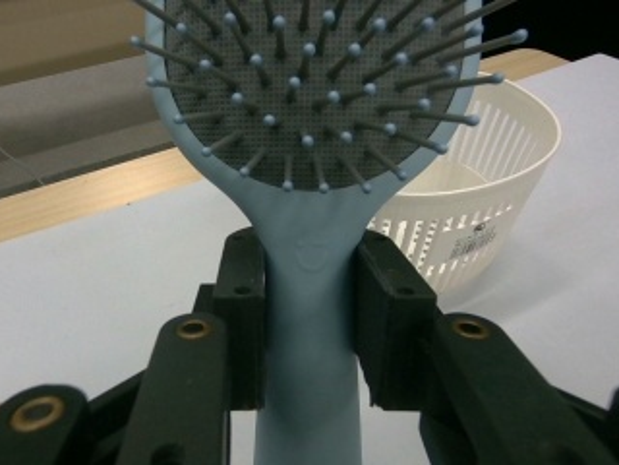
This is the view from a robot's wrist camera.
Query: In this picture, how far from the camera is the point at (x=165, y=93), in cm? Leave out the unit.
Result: 8.1
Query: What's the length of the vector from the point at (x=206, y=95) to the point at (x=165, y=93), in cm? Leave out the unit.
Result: 0.8
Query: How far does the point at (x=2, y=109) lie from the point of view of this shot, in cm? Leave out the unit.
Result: 188.1
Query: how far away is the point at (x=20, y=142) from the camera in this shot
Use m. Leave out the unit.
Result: 1.677
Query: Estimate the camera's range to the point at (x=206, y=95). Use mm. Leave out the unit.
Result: 81
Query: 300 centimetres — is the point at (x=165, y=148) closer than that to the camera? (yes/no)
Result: yes
